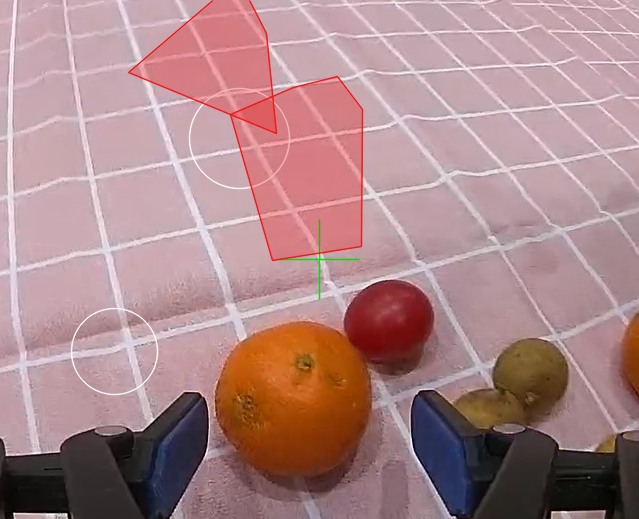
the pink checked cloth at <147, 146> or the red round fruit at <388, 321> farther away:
the pink checked cloth
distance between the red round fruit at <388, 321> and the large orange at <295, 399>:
5.4 centimetres
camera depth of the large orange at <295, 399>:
15.6 centimetres
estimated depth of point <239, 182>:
26.1 centimetres
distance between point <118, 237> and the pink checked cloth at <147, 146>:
6.0 centimetres
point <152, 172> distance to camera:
25.8 centimetres
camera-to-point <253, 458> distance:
16.1 centimetres
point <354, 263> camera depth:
23.7 centimetres
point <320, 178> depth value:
26.9 centimetres
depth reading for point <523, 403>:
18.7 centimetres
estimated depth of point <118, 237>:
23.1 centimetres
